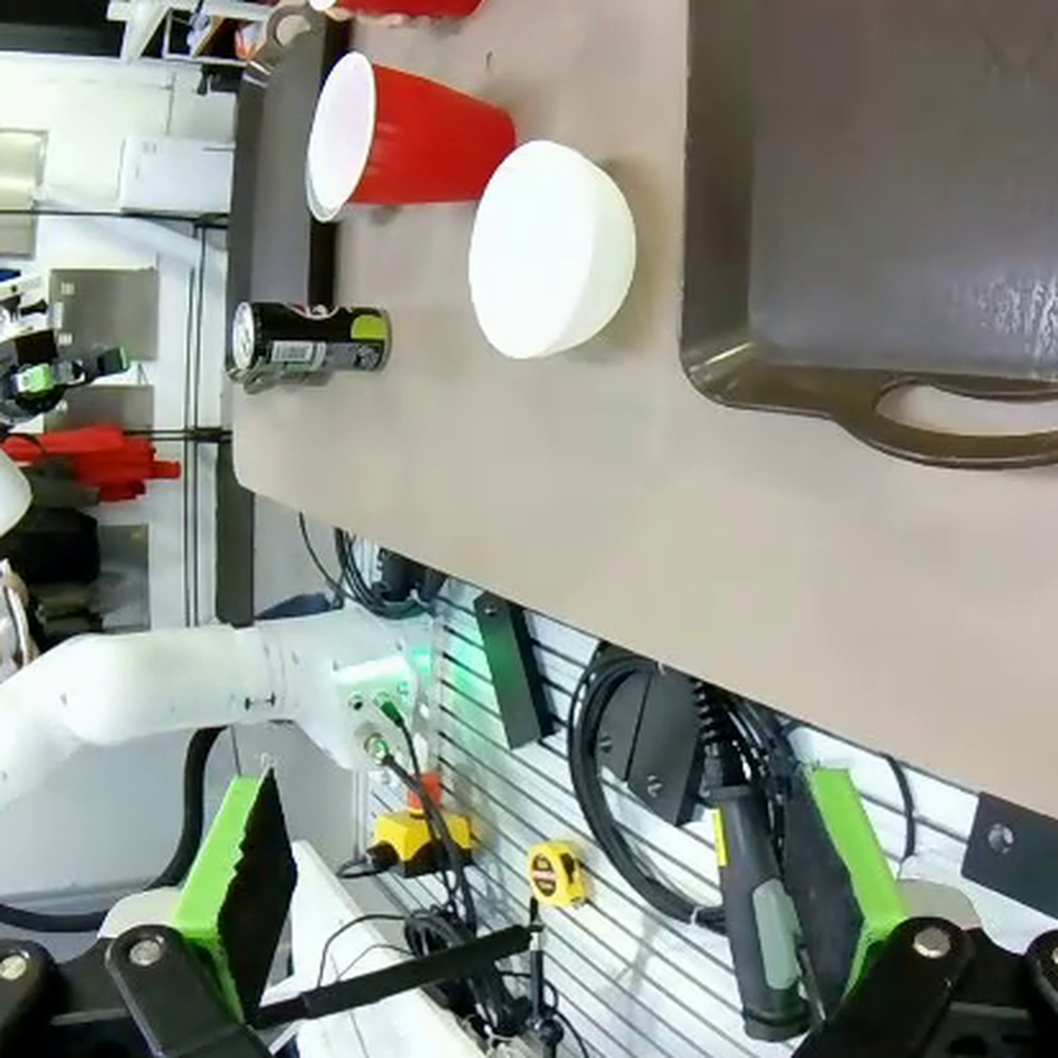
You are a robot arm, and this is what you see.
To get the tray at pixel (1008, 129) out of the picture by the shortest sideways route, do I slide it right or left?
right
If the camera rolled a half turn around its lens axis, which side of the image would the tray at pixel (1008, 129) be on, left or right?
left
